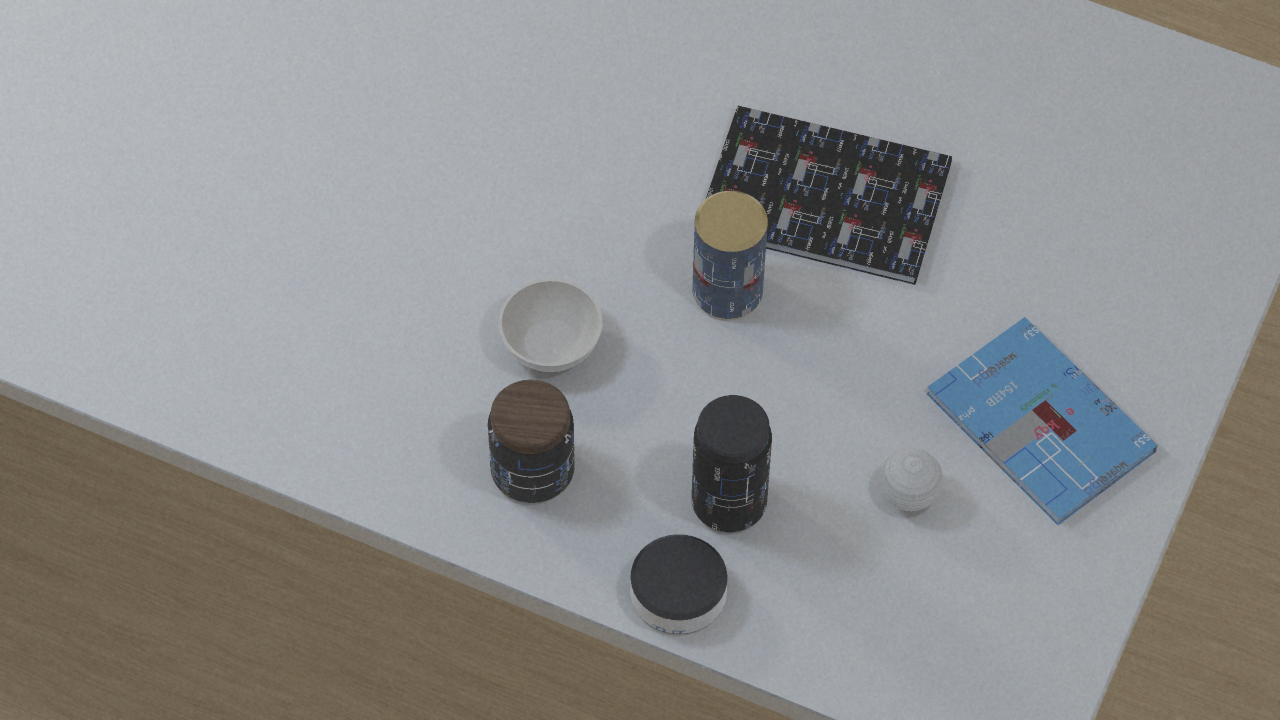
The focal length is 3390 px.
Q: What's the distance from my viewpoint to the book at (1041,420) (m)? No need to be exact.
A: 3.1 meters
Q: Compute the depth of the can at (678,584) in camera coordinates. Answer in m. No need to be exact.
A: 3.0 meters
Q: Need depth of the spot at pixel (482,312) from the camera. Answer in m. No need to be exact.
A: 3.2 meters
